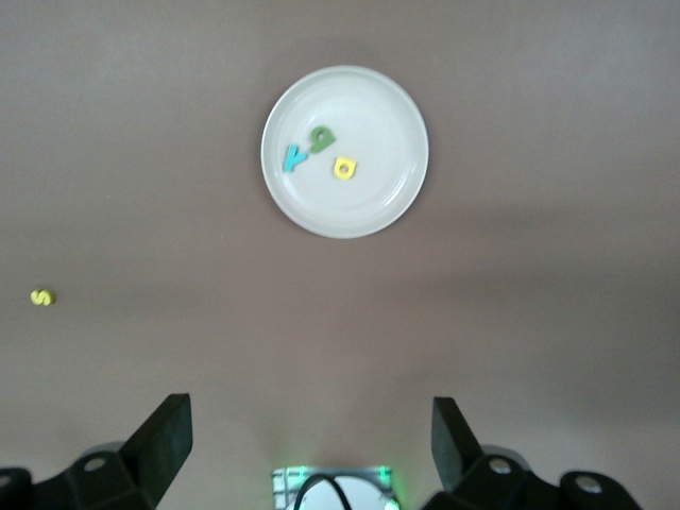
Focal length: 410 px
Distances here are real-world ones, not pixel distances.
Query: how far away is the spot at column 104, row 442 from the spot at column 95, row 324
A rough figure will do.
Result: 21 centimeters
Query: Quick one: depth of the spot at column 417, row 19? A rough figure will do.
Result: 46 centimeters
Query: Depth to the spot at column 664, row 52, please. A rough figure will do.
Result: 48 centimeters
